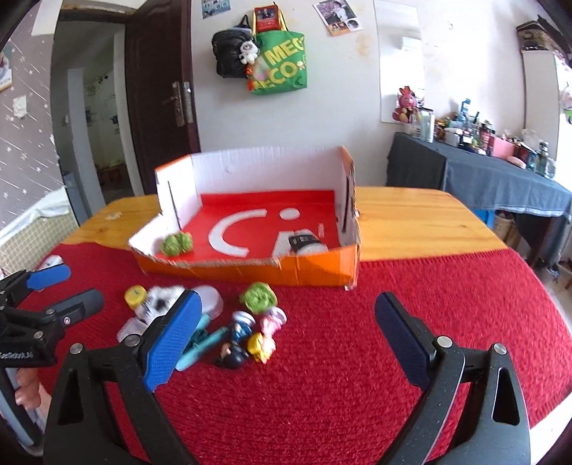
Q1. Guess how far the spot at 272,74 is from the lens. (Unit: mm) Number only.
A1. 993

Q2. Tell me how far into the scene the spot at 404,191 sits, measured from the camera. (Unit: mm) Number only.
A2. 466

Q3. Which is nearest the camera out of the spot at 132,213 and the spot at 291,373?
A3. spot at 291,373

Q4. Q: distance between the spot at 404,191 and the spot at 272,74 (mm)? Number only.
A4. 978

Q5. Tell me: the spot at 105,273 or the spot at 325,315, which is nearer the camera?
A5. spot at 325,315

